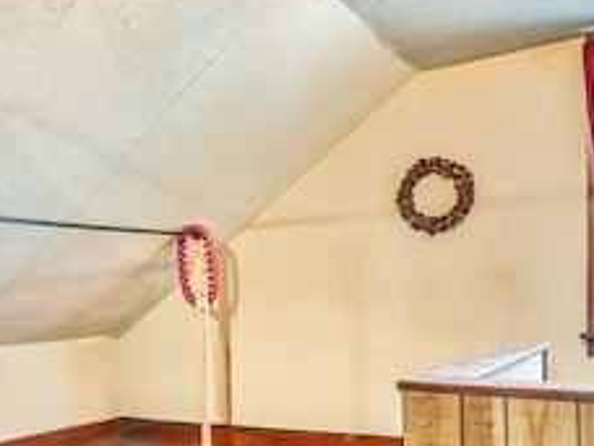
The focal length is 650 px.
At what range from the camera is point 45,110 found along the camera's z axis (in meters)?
2.75

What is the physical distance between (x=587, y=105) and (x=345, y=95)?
1.28 meters

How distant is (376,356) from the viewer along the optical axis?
4385 mm

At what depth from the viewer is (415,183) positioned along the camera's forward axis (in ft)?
14.4

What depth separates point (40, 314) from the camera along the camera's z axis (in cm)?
410

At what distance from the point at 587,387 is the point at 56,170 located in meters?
2.41

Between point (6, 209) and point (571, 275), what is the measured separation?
3106 millimetres

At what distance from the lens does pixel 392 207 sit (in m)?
4.47

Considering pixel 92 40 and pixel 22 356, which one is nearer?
pixel 92 40

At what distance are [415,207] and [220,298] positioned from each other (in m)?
1.49

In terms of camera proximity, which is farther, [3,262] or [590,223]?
[590,223]

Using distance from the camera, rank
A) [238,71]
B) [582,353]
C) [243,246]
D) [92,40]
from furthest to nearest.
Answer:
[243,246] > [582,353] > [238,71] > [92,40]

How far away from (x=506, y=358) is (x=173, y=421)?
317cm

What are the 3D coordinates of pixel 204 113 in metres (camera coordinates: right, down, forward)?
(-0.51, -0.55, 3.45)

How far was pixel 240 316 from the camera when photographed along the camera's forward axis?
4736 mm

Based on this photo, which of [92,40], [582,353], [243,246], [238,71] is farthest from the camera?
[243,246]

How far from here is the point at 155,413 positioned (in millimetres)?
4998

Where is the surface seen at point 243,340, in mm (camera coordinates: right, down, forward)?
(-421, 869, 4693)

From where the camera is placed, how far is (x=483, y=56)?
14.1 feet

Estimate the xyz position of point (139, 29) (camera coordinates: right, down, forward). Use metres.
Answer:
(-0.67, -0.78, 2.73)

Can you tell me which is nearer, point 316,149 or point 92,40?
point 92,40

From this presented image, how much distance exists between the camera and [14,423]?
4.11 meters

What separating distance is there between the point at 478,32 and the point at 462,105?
530 millimetres
